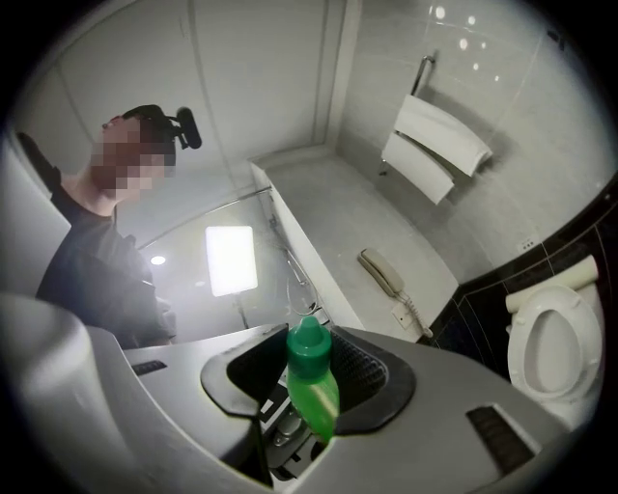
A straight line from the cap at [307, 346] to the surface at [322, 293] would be 757 mm long.
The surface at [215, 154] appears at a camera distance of 677 mm.
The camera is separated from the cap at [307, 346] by 88 mm.
